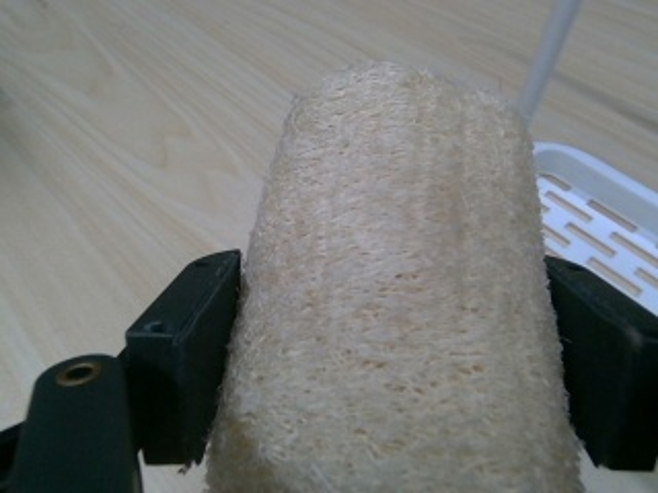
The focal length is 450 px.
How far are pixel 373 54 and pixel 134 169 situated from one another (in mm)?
148

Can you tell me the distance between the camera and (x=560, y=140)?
21.8 cm

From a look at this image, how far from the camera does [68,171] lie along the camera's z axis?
0.227m

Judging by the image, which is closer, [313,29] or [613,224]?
[613,224]

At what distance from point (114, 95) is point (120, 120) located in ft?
0.073

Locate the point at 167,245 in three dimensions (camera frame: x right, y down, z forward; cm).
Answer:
(-7.1, 0.0, 19.8)

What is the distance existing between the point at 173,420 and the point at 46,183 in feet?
0.670

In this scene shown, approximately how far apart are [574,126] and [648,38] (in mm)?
97

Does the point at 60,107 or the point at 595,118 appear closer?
the point at 595,118

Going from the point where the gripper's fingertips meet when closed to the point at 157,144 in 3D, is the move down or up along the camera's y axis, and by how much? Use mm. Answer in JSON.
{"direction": "up", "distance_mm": 59}

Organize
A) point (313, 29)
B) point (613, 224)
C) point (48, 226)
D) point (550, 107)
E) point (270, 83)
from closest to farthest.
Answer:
point (613, 224), point (48, 226), point (550, 107), point (270, 83), point (313, 29)

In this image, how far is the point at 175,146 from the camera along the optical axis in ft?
0.755

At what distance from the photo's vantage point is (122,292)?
0.187 meters

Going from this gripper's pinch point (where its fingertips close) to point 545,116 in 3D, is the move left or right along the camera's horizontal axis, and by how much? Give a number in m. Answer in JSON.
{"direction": "right", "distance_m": 0.101}

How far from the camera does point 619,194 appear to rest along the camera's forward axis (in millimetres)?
187

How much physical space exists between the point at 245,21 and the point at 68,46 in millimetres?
114

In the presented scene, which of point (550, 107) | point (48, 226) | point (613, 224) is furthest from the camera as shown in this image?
point (550, 107)

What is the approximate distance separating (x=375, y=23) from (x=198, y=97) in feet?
0.391

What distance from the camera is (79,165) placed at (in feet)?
0.747

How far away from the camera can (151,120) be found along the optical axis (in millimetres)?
242

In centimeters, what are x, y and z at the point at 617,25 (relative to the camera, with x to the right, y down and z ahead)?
(17.6, -13.4, 26.6)

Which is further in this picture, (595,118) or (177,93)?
(177,93)

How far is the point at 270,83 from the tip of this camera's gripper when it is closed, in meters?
0.177

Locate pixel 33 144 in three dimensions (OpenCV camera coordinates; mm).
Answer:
(-157, -54, 239)

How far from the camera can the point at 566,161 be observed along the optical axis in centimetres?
19.7

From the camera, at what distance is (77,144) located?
236mm

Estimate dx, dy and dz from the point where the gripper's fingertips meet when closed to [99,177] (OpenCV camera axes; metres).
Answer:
(-0.124, -0.041, 0.111)
